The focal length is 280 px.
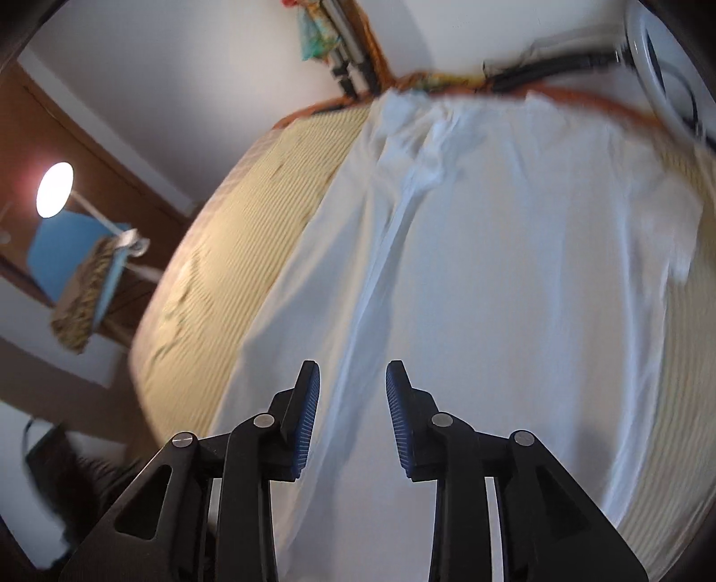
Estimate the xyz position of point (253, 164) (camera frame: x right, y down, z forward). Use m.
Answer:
(-0.187, -0.246, 0.448)

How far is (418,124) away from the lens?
0.859ft

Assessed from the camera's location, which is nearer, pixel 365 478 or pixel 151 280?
pixel 365 478

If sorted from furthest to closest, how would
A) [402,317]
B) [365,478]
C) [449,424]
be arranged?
1. [402,317]
2. [365,478]
3. [449,424]

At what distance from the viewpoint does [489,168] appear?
195 millimetres

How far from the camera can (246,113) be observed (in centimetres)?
59.0

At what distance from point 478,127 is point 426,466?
0.30 m

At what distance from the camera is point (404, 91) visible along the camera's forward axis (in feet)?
1.08

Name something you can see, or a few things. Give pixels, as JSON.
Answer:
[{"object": "lamp", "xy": [55, 190]}]

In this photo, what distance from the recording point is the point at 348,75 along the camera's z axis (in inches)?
13.71

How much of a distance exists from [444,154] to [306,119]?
31.2cm

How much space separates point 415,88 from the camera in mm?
318

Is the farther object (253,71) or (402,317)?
(253,71)

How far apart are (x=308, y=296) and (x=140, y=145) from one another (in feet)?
5.20

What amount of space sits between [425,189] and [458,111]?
141 millimetres

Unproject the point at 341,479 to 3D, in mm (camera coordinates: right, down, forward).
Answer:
(-7, 113, 144)

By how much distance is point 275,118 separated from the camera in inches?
22.89

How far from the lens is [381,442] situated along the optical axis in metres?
0.14
